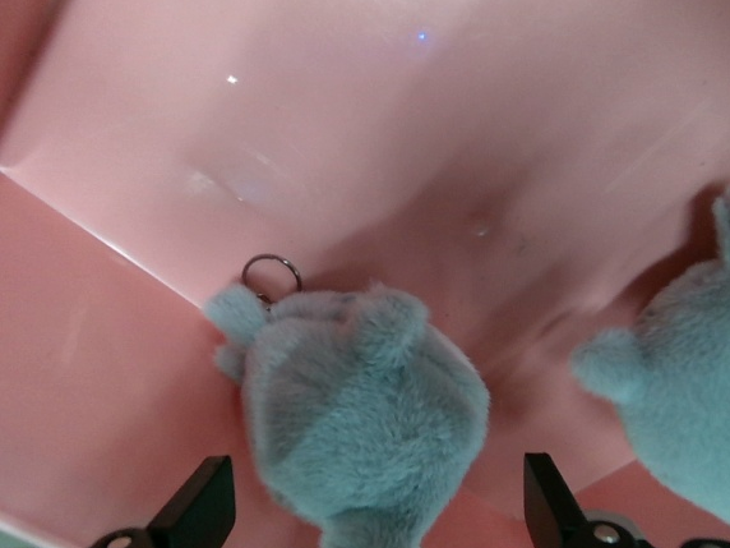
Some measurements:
Input: What lateral offset do the fingertips have to make up to be aligned with the pale grey-blue plush toy @ (366, 405)?
Output: 0.1 inches to the left
Input: Give the depth of the pale grey-blue plush toy @ (366, 405) relative to the camera.
Output: 5.6 inches
